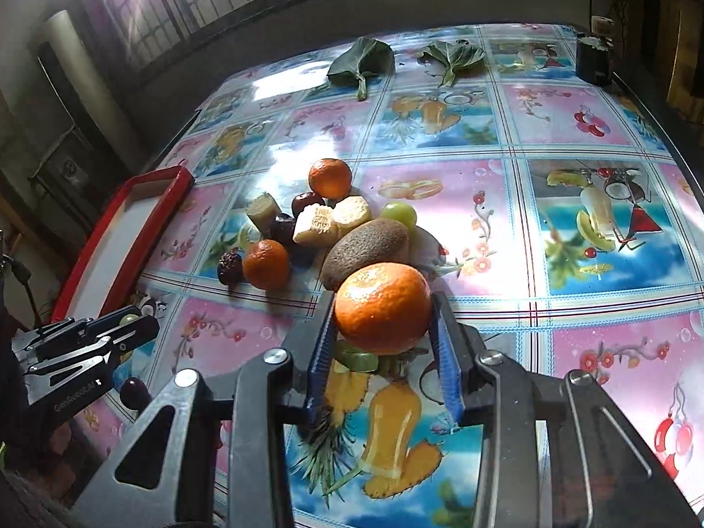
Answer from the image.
<question>the mandarin, width</question>
<answer>0.035 m</answer>
<question>Give the depth of the kiwi relative to the camera.</question>
<answer>0.171 m</answer>
